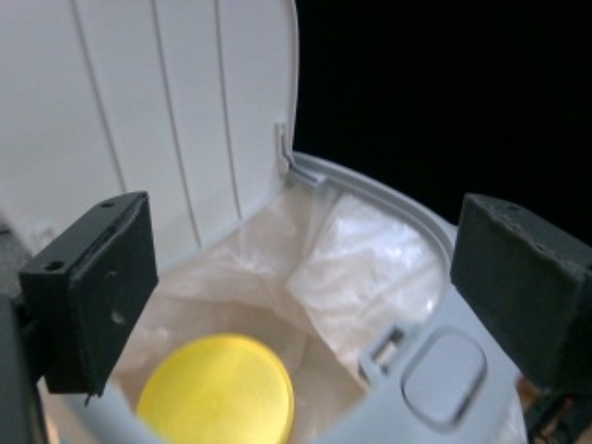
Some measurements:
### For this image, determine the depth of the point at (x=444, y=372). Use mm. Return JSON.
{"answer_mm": 147}

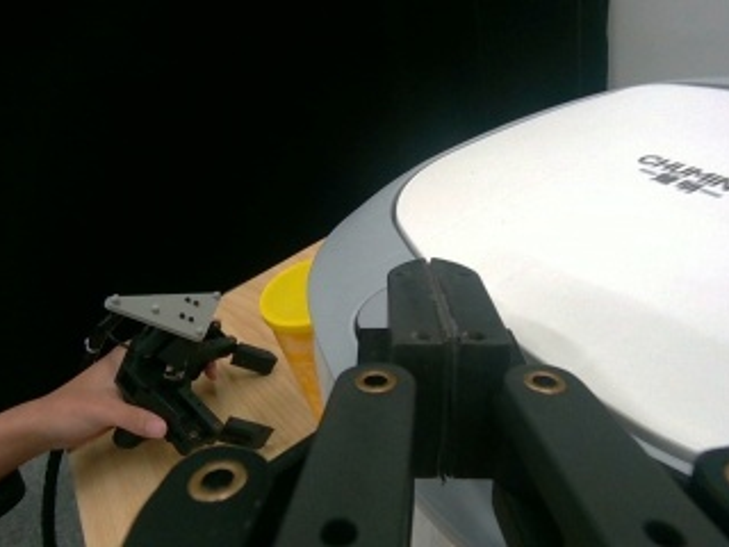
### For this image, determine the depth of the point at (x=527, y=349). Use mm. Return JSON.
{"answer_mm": 90}

